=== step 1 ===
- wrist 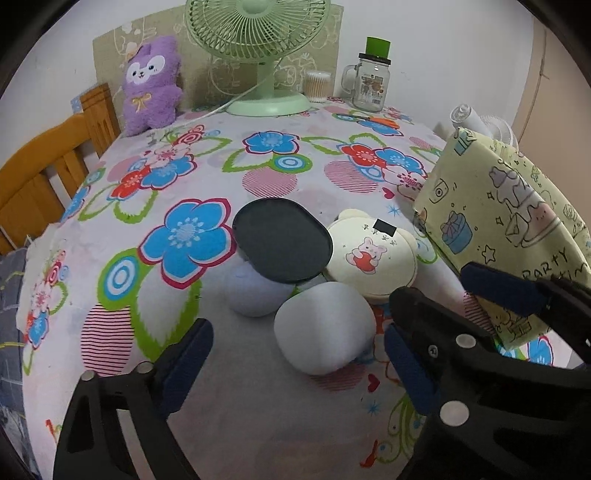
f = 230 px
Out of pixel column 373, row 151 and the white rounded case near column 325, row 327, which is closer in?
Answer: For pixel column 373, row 151 versus the white rounded case near column 325, row 327, closer to the camera is the white rounded case near column 325, row 327.
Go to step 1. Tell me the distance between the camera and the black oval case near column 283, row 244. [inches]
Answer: The black oval case near column 283, row 244 lies at roughly 5.7 inches from the camera.
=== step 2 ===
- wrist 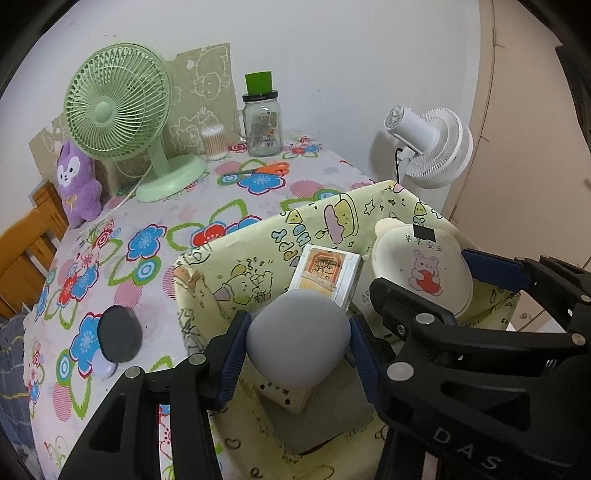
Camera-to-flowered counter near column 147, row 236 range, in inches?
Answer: The z-distance from the camera to the flowered counter near column 147, row 236 is 11.9 inches.
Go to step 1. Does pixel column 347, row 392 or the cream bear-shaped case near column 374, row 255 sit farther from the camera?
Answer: In terms of distance to the camera, between pixel column 347, row 392 and the cream bear-shaped case near column 374, row 255 the larger belongs to the cream bear-shaped case near column 374, row 255.
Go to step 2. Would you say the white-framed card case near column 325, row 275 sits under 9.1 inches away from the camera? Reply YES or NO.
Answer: YES
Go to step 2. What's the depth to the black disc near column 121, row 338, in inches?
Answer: Along the camera's viewing axis, the black disc near column 121, row 338 is 6.9 inches out.
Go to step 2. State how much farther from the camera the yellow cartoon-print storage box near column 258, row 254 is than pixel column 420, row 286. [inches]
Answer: The yellow cartoon-print storage box near column 258, row 254 is farther from the camera than pixel column 420, row 286 by 1.8 inches.
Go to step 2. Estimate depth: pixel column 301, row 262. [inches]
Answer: The estimated depth of pixel column 301, row 262 from the camera is 6.6 inches.
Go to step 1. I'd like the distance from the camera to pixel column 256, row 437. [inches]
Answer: Pixel column 256, row 437 appears at a camera distance of 3.5 inches.
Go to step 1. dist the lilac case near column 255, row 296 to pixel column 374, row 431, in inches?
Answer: Going straight from the lilac case near column 255, row 296 to pixel column 374, row 431 covers 4.1 inches.
